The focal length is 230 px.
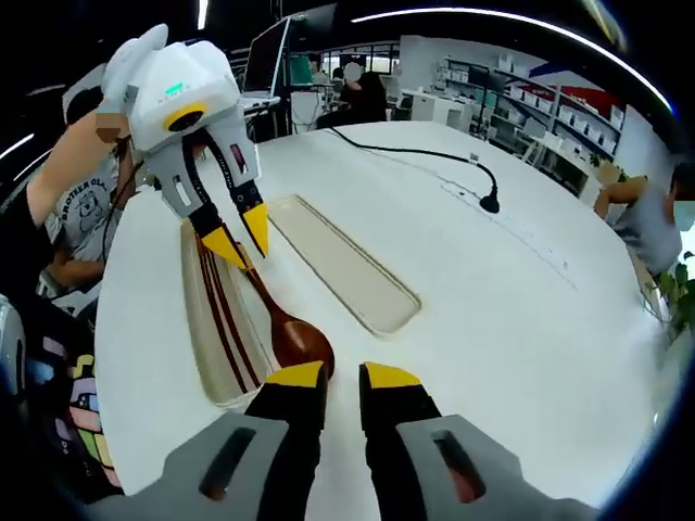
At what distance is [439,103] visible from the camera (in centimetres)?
240.8

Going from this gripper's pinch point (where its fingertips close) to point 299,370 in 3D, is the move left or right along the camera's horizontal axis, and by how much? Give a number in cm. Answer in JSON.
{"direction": "left", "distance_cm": 3.2}

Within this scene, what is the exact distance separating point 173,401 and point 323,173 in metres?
0.387

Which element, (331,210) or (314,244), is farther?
(331,210)

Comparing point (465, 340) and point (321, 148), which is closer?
point (465, 340)

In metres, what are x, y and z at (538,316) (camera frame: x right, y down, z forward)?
(0.213, 0.062, 0.179)

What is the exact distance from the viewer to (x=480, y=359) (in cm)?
15.5

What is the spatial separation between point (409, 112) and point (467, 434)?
3644mm

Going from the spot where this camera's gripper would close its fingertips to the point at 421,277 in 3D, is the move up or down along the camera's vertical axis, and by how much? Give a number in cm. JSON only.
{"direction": "up", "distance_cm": 3.8}

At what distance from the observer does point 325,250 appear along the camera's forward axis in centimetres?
24.3

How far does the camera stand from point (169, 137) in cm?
10.7

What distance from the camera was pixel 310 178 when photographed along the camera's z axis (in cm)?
36.5

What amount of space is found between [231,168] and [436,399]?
23.4 centimetres

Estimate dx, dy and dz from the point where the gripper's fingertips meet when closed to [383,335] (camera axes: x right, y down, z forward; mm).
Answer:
(20, 5, 47)

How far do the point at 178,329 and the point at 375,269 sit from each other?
0.203 m

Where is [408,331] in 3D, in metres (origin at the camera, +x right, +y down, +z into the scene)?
(0.053, 0.059, 0.178)

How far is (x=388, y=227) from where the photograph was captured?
274 mm

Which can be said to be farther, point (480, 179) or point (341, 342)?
point (480, 179)

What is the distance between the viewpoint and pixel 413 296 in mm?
201

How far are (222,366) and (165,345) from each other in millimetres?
70

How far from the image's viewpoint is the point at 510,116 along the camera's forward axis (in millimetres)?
2825

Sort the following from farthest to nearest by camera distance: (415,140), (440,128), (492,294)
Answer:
(440,128) > (415,140) > (492,294)

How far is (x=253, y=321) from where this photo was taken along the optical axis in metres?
0.181

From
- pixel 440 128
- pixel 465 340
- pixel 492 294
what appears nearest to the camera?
pixel 465 340

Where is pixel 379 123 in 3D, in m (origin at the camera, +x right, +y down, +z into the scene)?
(0.124, -0.485, 0.701)

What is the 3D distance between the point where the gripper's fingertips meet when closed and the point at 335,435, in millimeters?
65

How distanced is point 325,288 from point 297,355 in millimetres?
75
